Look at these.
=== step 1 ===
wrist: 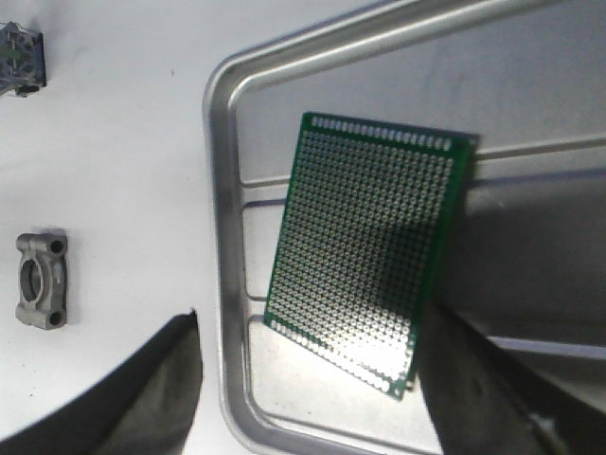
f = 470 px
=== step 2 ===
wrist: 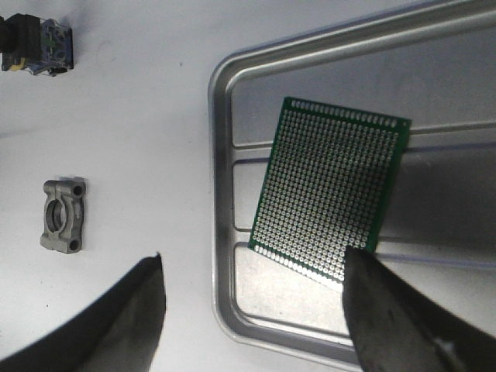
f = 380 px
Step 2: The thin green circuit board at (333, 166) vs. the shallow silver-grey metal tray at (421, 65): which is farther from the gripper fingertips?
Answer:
the shallow silver-grey metal tray
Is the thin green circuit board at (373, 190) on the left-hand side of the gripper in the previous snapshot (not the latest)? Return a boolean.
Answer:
false
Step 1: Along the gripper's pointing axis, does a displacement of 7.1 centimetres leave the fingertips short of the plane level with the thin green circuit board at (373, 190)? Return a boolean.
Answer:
false
